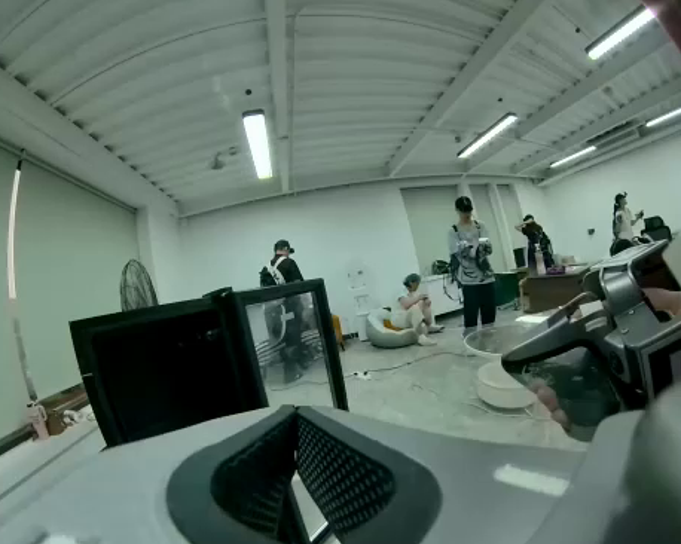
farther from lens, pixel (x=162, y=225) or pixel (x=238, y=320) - pixel (x=162, y=225)
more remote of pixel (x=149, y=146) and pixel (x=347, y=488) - pixel (x=149, y=146)
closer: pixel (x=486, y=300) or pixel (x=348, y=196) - pixel (x=486, y=300)
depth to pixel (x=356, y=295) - 3.7 metres
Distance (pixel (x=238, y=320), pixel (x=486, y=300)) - 2.6 metres
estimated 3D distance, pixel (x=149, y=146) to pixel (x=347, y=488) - 3.0 metres
